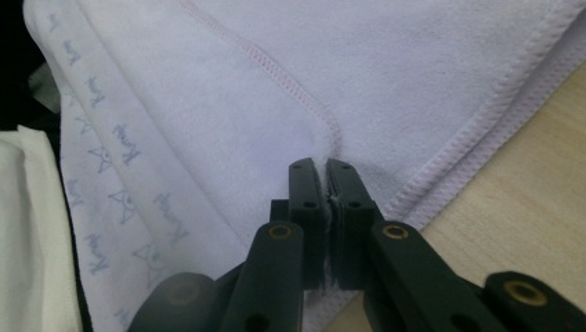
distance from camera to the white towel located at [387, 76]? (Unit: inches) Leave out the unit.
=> 4.8
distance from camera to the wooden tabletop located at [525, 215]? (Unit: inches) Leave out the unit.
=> 4.0
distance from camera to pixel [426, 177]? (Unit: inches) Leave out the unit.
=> 3.7
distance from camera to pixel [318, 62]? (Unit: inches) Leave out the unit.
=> 5.7
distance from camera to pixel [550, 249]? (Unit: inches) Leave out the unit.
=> 3.8
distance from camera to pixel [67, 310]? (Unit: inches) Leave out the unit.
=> 7.4
